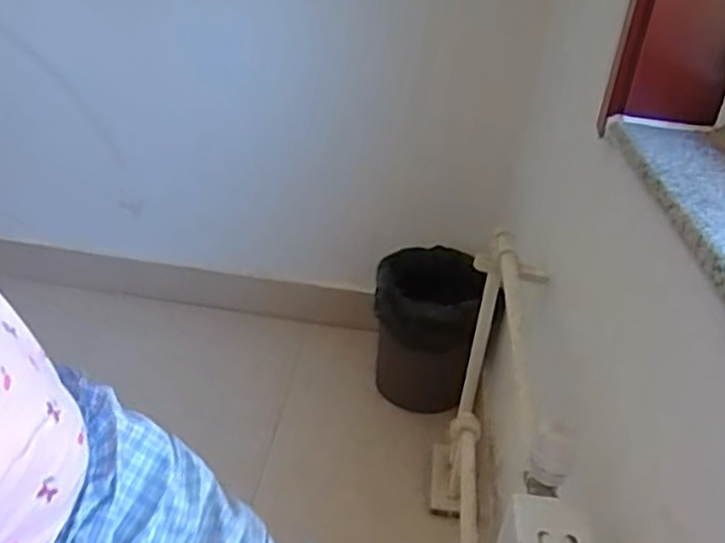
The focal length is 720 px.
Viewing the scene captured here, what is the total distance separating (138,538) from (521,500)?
33.9 cm

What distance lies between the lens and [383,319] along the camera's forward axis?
1.33 meters

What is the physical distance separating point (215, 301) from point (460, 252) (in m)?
0.55

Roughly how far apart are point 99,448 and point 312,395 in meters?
1.15

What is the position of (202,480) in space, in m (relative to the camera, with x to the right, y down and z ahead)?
(-0.085, 0.110, 0.382)

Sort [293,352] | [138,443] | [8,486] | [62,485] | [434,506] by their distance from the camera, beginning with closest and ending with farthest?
[8,486] → [62,485] → [138,443] → [434,506] → [293,352]

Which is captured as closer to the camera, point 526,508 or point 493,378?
point 526,508

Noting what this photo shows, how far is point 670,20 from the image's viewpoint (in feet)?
3.00

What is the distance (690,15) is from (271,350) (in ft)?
3.27

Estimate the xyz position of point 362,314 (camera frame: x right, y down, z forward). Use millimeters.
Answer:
(-1, 92, 1544)

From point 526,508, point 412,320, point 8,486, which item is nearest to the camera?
point 8,486

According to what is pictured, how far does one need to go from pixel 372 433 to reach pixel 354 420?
4.9 cm

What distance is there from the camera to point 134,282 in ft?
5.25

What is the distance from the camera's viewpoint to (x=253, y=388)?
1.48 m

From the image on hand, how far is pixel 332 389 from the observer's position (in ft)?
4.83

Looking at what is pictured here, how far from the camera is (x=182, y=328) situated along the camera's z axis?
5.085ft

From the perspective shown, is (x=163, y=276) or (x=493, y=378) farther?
(x=163, y=276)

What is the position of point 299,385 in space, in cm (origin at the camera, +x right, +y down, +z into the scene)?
(-13.0, 23.5, 149.0)

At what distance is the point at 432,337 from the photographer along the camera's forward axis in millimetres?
1294

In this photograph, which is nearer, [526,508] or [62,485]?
[62,485]

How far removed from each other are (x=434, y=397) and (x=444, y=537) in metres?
0.27

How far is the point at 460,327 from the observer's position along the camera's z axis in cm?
125.6

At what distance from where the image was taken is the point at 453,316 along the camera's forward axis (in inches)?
49.92
